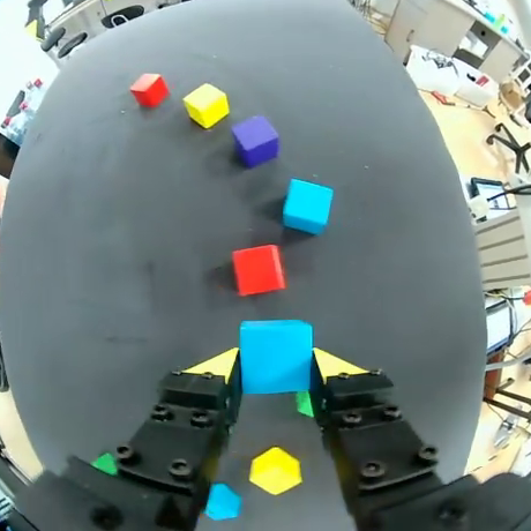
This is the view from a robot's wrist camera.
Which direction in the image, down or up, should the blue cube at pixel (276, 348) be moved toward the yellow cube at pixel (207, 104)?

Up

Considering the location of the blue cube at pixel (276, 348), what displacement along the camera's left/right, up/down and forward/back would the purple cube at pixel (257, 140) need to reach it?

Right by 1.4cm, down by 13.4cm, back by 8.0cm

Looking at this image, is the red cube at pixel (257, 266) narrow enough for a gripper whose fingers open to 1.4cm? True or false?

False

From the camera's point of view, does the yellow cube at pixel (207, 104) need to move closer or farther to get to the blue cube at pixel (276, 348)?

Closer

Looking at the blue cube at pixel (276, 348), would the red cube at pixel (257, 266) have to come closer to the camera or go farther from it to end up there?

Closer

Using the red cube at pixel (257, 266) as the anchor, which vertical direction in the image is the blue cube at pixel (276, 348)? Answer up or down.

Down

